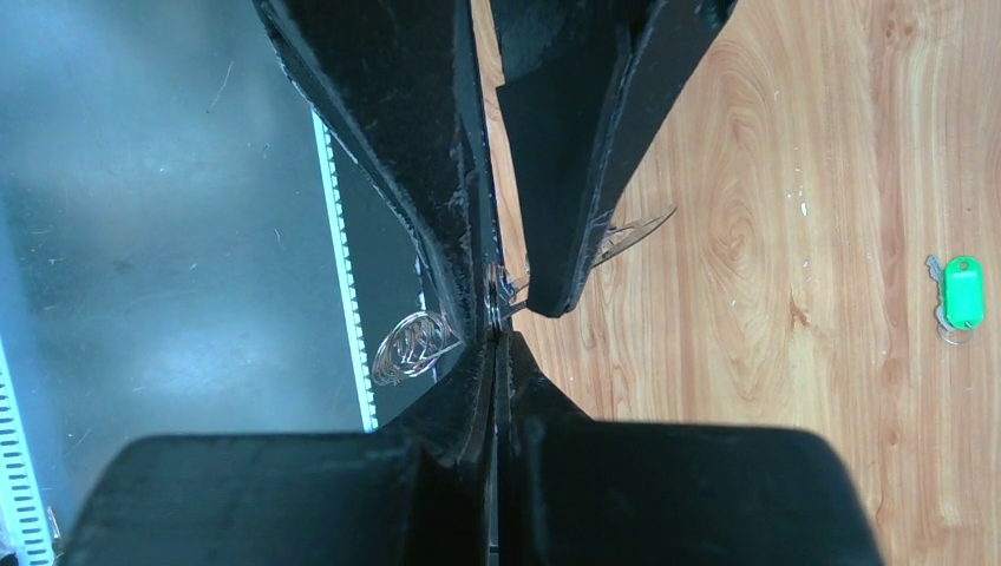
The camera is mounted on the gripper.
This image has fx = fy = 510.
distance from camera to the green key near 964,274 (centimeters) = 33
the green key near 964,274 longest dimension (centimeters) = 5
